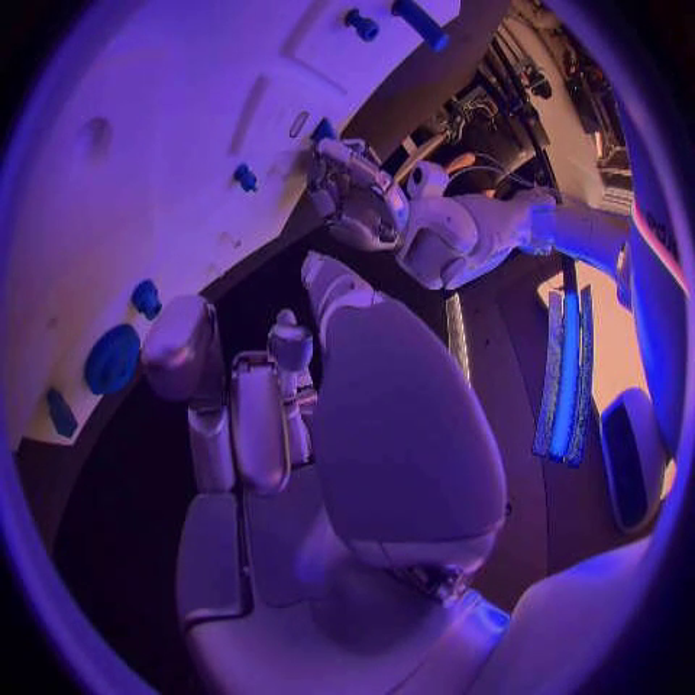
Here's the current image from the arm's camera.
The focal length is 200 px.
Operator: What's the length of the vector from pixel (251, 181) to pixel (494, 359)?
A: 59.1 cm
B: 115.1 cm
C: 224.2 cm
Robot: C
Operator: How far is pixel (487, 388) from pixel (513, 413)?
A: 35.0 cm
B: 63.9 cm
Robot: A
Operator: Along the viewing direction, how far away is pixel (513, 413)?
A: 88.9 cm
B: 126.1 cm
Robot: B
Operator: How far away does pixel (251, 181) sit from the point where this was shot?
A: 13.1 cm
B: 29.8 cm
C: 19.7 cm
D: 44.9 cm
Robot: A
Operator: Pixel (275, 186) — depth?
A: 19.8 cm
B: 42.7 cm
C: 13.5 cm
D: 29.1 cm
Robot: A
